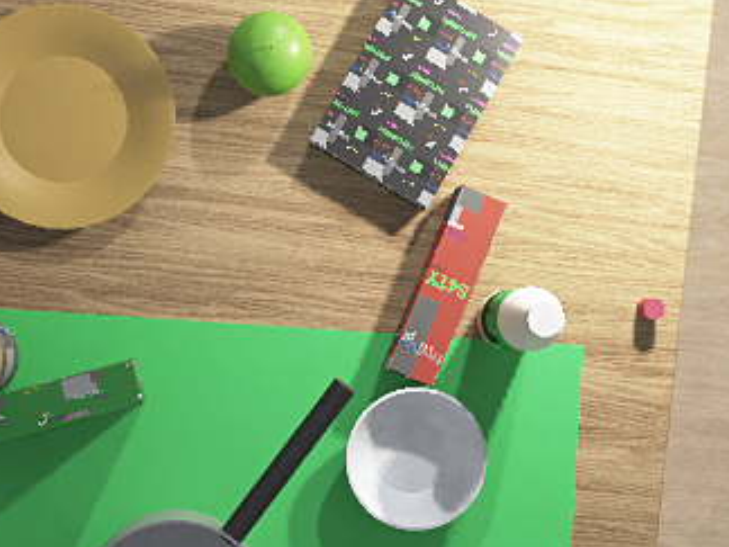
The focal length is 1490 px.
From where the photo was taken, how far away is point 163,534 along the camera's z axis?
54.47 inches

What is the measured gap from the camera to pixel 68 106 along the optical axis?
138.8cm

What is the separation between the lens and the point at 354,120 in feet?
4.571

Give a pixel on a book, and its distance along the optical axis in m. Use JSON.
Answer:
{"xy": [415, 91], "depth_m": 1.401}

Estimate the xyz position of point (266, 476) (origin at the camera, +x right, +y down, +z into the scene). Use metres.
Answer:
(-0.085, 0.177, 1.298)

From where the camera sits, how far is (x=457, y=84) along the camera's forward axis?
1406 millimetres

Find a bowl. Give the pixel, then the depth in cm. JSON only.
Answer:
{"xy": [417, 458], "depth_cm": 141.5}

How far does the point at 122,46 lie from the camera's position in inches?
54.49

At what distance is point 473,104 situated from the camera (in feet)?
4.617

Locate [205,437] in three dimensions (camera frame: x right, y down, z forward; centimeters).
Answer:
(-14.9, 15.4, 139.5)

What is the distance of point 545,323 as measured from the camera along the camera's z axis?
50.34 inches

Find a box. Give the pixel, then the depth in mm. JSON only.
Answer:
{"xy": [444, 284], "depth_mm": 1385}

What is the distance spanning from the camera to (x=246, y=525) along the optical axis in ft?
4.268
